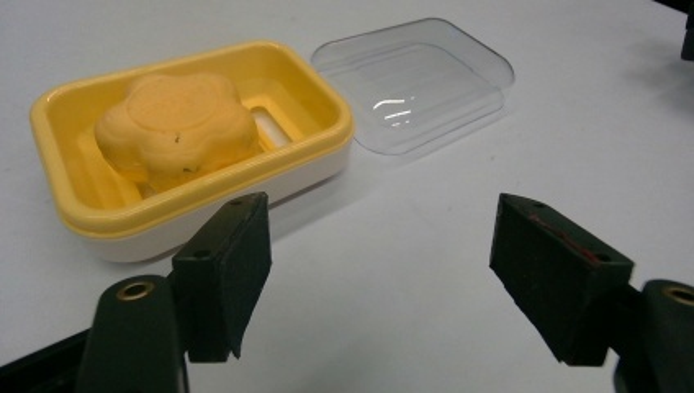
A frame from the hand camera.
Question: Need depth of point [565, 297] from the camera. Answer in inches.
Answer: roughly 2.8 in

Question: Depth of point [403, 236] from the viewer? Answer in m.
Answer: roughly 0.179 m

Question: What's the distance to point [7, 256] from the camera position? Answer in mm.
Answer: roughly 149 mm

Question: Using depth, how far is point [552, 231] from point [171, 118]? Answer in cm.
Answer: roughly 14.1 cm

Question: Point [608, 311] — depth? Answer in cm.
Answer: roughly 6.7 cm

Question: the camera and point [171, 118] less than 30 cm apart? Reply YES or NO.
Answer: YES

